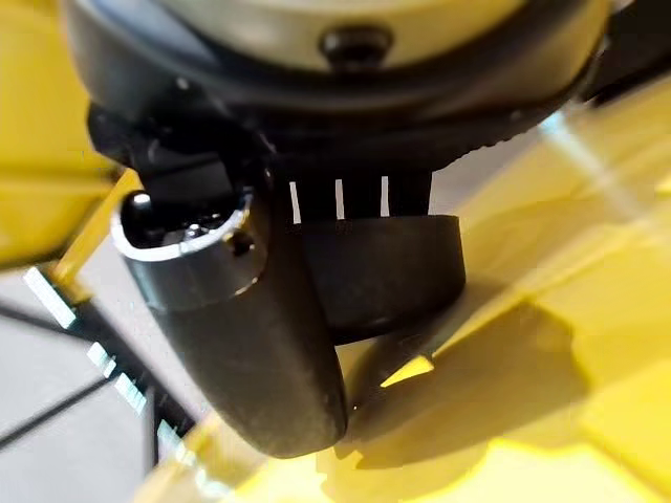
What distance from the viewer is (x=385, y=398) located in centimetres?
11.5

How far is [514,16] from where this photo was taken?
4.2 centimetres

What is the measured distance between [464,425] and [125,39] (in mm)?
105

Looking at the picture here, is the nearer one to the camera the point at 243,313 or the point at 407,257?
the point at 243,313

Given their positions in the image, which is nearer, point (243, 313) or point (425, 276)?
point (243, 313)

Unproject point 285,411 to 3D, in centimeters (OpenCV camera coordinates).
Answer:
(-1.2, 3.8, 7.8)

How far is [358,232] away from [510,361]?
5.6 cm

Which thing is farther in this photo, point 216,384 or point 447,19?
point 216,384

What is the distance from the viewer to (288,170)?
64 mm

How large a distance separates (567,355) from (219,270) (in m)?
0.08

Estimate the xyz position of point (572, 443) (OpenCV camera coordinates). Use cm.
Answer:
(4.6, 3.6, 6.0)

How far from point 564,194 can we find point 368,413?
0.14 m

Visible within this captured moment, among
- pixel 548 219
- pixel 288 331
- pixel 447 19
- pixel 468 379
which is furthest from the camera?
pixel 548 219

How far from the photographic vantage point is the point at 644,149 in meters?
0.13

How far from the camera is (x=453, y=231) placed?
102 millimetres

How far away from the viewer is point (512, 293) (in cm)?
11.2

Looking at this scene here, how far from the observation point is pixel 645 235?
9.0cm

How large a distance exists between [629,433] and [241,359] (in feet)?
0.24

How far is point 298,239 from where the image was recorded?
0.230 ft

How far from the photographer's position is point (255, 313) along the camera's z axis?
0.06 meters

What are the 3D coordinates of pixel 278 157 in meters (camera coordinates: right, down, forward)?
(-0.011, -0.020, 0.060)

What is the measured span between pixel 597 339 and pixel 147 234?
102 mm

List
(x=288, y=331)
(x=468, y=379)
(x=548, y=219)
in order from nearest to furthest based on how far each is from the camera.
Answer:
(x=288, y=331) → (x=468, y=379) → (x=548, y=219)
